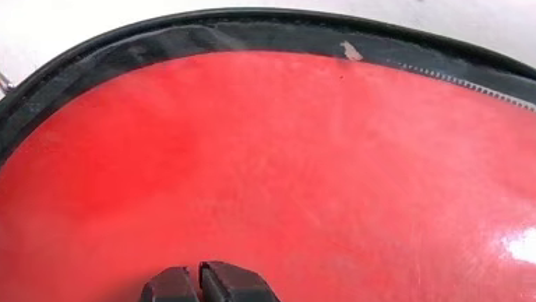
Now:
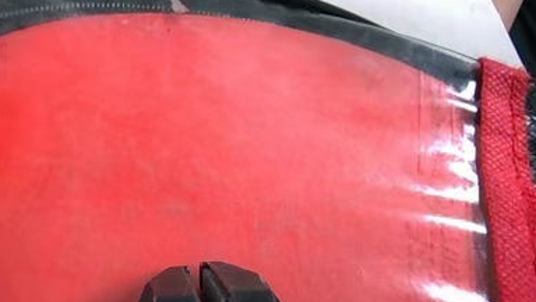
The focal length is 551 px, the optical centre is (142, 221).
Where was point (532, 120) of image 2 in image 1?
out of view
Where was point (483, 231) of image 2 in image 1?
out of view
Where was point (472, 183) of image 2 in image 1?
out of view
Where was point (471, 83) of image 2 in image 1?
out of view
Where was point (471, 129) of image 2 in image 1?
out of view
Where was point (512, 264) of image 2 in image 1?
out of view
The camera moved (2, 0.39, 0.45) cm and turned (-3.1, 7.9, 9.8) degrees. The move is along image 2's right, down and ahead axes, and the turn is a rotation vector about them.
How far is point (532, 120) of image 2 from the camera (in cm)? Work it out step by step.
In image 1: out of view, so can't triangulate
Depth ≈ 14.1 cm
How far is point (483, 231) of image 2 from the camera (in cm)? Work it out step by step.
In image 1: out of view, so can't triangulate
Depth ≈ 12.0 cm
